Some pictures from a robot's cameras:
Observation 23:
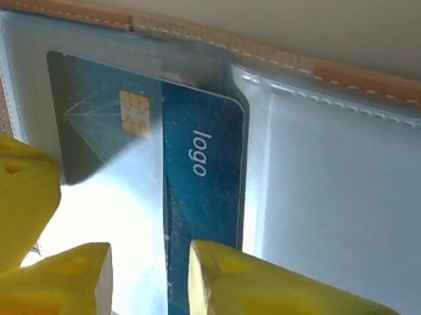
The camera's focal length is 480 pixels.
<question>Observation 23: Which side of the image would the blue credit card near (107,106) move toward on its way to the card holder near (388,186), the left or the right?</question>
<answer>right</answer>
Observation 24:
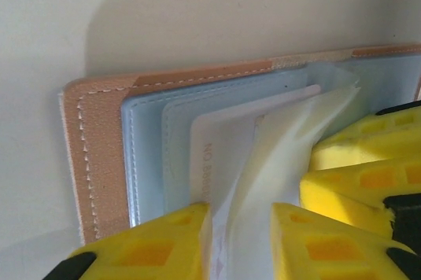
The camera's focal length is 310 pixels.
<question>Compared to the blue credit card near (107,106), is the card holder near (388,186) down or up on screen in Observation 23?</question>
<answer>down</answer>
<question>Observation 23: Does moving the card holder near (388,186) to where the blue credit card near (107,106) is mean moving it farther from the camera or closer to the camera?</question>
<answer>farther</answer>
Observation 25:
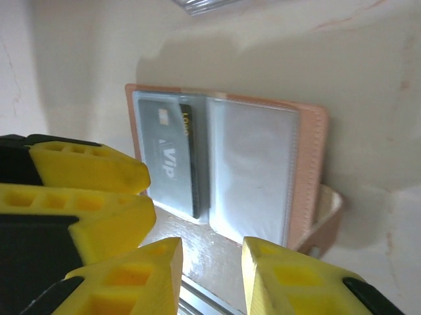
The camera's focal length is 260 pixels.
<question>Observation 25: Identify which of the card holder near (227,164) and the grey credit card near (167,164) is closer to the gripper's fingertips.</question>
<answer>card holder</answer>
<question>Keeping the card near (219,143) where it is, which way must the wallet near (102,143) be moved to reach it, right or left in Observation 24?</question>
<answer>right</answer>
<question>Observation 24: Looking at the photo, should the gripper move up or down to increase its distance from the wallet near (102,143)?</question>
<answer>down</answer>
